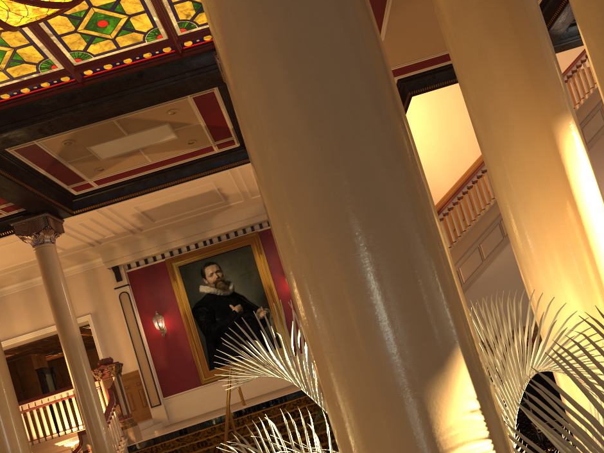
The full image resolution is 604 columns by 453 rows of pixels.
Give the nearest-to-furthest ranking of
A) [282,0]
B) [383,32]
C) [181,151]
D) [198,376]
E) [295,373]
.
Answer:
[282,0] → [295,373] → [383,32] → [181,151] → [198,376]

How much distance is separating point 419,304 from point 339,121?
1.25 feet

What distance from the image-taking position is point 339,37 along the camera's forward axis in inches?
45.3

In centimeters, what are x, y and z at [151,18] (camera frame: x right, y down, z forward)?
(-167, -224, 678)

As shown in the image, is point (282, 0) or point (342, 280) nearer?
point (342, 280)

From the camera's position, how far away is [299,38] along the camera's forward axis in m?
1.14

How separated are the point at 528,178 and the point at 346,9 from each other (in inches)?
42.5

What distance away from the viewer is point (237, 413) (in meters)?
10.5

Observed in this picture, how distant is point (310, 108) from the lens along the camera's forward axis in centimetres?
112

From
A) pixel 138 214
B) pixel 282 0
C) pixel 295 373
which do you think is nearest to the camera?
pixel 282 0

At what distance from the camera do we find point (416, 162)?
1.16 meters

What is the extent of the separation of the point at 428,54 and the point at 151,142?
15.5 feet

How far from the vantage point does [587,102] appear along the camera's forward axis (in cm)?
1183

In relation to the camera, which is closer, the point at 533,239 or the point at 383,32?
the point at 533,239

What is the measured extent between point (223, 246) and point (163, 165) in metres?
4.75

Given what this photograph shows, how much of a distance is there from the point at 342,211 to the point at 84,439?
9969mm

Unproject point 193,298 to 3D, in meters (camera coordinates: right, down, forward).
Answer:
(-2.82, 1.89, 14.82)

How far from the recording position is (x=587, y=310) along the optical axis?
1824 millimetres

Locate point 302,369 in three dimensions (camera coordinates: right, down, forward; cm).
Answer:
(1, 41, 157)

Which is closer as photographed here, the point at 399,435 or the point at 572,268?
the point at 399,435

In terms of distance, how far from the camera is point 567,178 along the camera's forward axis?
192 cm

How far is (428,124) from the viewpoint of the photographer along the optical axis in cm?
1592

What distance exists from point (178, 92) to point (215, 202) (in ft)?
20.2
